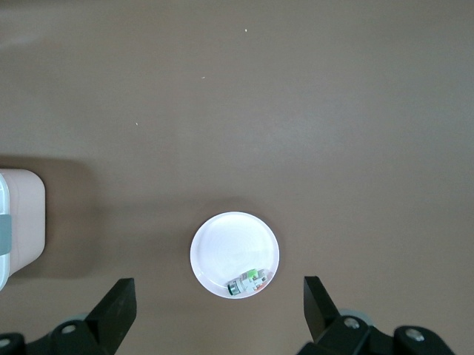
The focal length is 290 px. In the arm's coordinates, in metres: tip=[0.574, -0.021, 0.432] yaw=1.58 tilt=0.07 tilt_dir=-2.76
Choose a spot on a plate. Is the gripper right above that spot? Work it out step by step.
Plate: at (234, 243)
Where the gripper would land: (237, 196)
Error right in the picture: about -0.007 m
Error up in the picture: about -0.100 m
Picture right, in the arm's axes = (cos(yaw), sin(yaw)) = (cos(1.58), sin(1.58)) = (-0.009, 1.000)
Picture up, in the arm's axes = (-sin(yaw), cos(yaw)) = (-1.000, -0.009)
Move = error right * picture right + error up * picture up = -0.007 * (-0.009, 1.000) + (-0.100) * (-1.000, -0.009) = (0.100, -0.006) m
New position = tip + move = (0.574, -0.021) + (0.100, -0.006) = (0.674, -0.027) m
Distance to move = sqrt(0.100^2 + (-0.006)^2) = 0.100 m
Lined up (within 0.02 m)? 0.100 >= 0.02, so no
